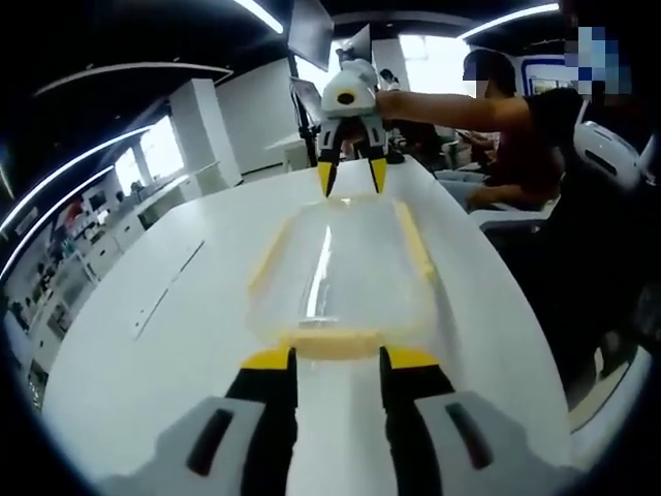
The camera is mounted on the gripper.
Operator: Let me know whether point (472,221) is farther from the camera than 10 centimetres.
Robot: Yes.
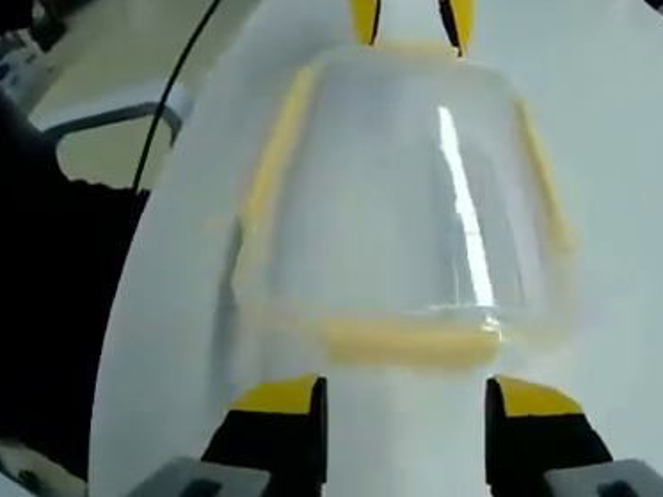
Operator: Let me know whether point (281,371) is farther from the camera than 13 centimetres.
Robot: Yes.
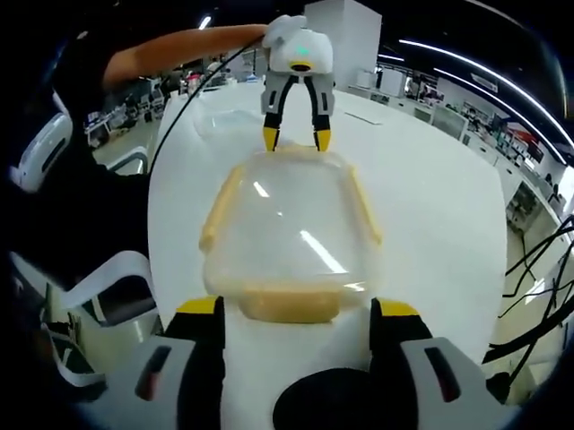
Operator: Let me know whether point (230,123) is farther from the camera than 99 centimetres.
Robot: No.
